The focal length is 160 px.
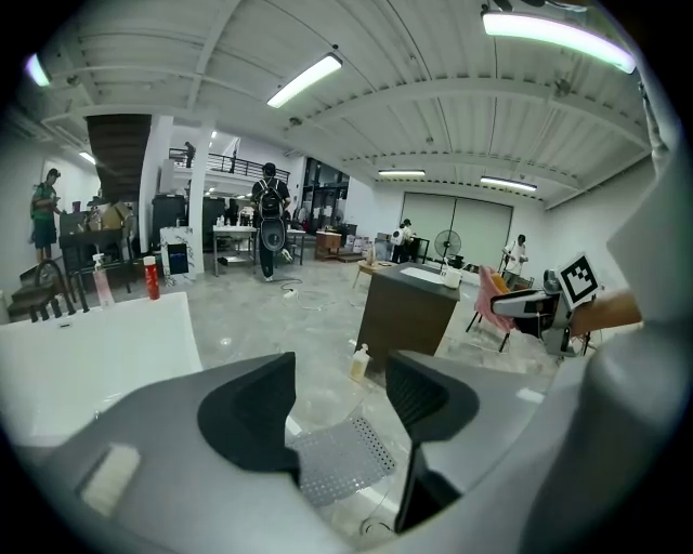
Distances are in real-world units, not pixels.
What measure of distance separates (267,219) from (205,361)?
195.5 centimetres

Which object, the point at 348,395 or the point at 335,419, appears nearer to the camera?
the point at 335,419

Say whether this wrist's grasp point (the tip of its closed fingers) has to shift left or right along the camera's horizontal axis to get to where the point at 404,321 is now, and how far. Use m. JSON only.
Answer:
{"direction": "right", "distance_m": 0.334}

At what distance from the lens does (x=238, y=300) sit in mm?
1807

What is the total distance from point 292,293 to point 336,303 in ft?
1.99

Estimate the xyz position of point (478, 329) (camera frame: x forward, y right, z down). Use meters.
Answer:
(1.844, 1.913, 0.770)

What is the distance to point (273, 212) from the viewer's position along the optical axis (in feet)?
7.23

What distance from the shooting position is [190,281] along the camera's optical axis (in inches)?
75.16

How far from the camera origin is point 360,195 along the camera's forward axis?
5479 mm

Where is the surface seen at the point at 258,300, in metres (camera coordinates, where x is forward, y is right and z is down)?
(1.892, -1.032, 0.317)

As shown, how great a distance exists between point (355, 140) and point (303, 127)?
1.13m

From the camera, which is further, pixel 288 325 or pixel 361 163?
pixel 361 163

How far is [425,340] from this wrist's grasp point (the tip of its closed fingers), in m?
0.85

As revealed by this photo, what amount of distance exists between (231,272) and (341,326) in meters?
2.32

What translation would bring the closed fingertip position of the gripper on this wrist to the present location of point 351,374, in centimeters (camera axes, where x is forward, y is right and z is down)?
(91.9, 6.0, 64.2)

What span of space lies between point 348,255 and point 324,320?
3.58 metres

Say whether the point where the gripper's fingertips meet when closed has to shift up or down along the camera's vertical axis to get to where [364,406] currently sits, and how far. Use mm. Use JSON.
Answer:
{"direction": "down", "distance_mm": 750}

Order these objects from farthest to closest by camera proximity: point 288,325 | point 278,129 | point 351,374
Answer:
point 278,129, point 288,325, point 351,374

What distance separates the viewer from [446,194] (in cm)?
412.2

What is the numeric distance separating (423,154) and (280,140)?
10.157 feet

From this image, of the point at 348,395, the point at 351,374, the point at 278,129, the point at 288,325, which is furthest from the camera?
the point at 278,129

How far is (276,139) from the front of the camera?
270.5 centimetres

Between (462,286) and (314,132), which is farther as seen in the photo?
(462,286)

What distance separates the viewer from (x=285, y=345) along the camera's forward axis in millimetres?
1254

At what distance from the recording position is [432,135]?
7.127ft

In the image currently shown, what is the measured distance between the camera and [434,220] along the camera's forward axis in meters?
4.48

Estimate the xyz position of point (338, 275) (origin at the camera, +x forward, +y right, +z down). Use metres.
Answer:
(3.444, -0.068, 0.012)
